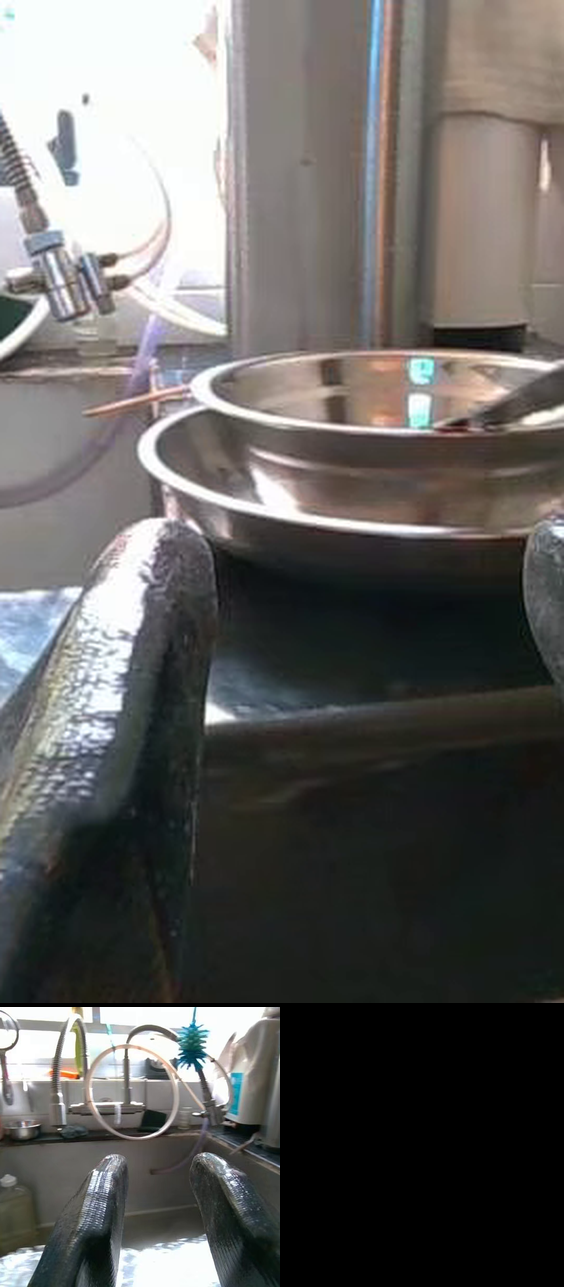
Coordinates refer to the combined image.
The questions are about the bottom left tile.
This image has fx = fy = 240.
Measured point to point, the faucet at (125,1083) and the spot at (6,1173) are 34.9 centimetres apart.
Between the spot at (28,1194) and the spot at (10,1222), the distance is 7.1 centimetres.
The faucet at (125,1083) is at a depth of 56.1 centimetres.
